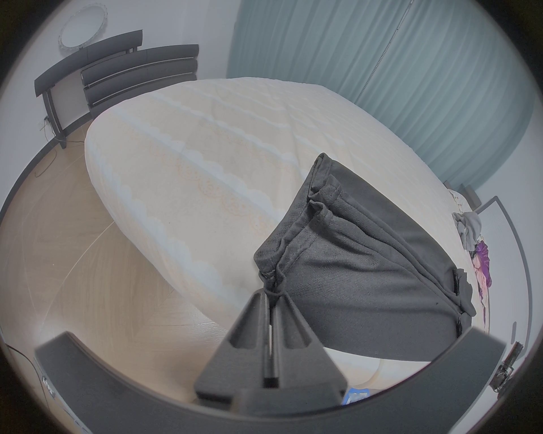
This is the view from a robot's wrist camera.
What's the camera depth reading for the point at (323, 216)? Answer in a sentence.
The depth is 5.2 in.
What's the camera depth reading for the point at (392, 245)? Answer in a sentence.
The depth is 5.7 in.
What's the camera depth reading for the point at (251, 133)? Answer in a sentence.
The depth is 7.4 in.
